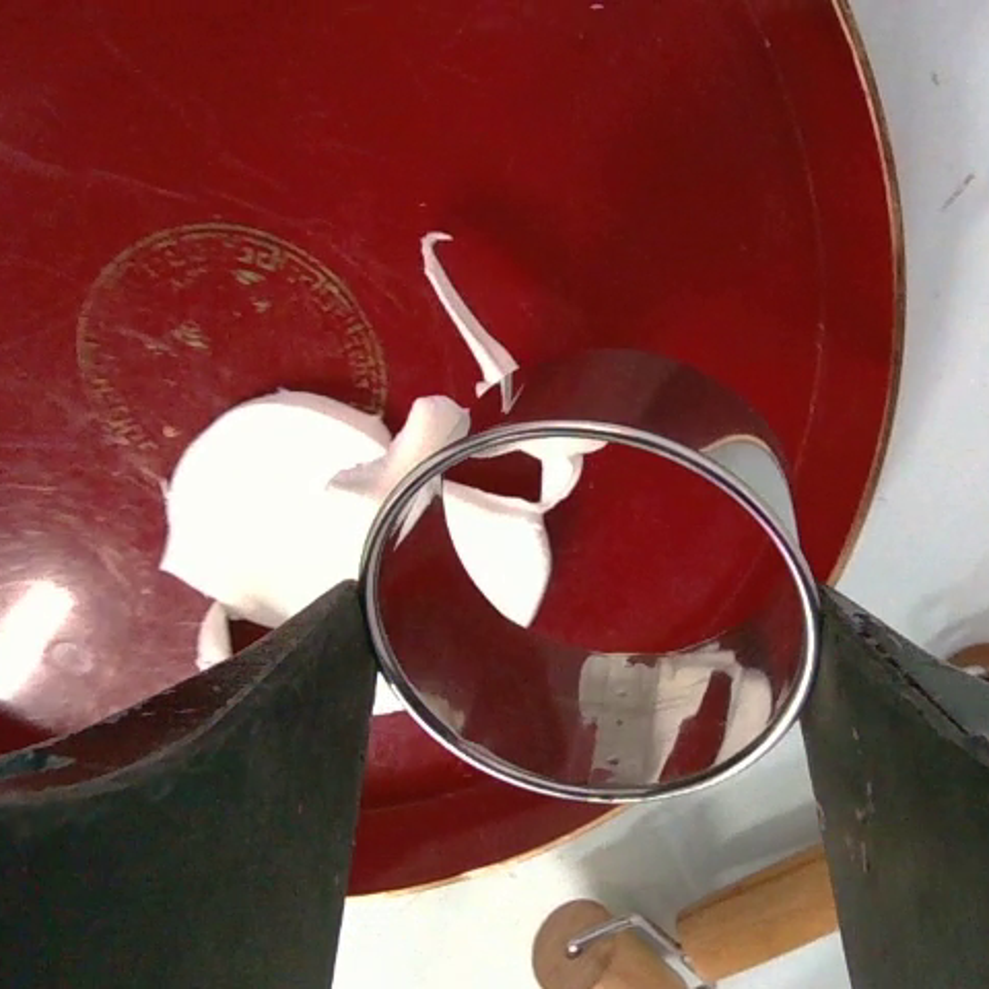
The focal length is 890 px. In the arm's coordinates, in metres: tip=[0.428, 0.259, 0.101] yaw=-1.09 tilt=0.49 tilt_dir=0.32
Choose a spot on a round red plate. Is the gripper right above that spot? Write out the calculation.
Round red plate: pixel (81, 207)
Spot straight below the gripper: (565, 438)
Error right in the image ≈ -0.106 m
Error up in the image ≈ 0.058 m
Image right, in the arm's axes = (cos(yaw), sin(yaw)) = (cos(-1.09), sin(-1.09)) = (0.462, -0.887)
Image up, in the arm's axes = (-sin(yaw), cos(yaw)) = (0.887, 0.462)
Move = error right * image right + error up * image up = -0.106 * (0.462, -0.887) + 0.058 * (0.887, 0.462) = (0.002, 0.121) m
Target = tip + move = (0.428, 0.259) + (0.002, 0.121) = (0.430, 0.380) m
Length of the move = sqrt(0.002^2 + 0.121^2) = 0.121 m
Lined up (within 0.02 m)? 0.121 >= 0.02, so no
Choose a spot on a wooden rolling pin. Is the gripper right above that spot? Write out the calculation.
Wooden rolling pin: pixel (765, 915)
Spot straight below the gripper: (565, 438)
Error right in the image ≈ 0.058 m
Error up in the image ≈ -0.151 m
Image right, in the arm's axes = (cos(yaw), sin(yaw)) = (cos(-1.09), sin(-1.09)) = (0.462, -0.887)
Image up, in the arm's axes = (-sin(yaw), cos(yaw)) = (0.887, 0.462)
Move = error right * image right + error up * image up = 0.058 * (0.462, -0.887) + (-0.151) * (0.887, 0.462) = (-0.107, -0.121) m
Target = tip + move = (0.428, 0.259) + (-0.107, -0.121) = (0.321, 0.138) m
Length of the move = sqrt((-0.107)^2 + (-0.121)^2) = 0.162 m
Lined up (within 0.02 m)? 0.162 >= 0.02, so no
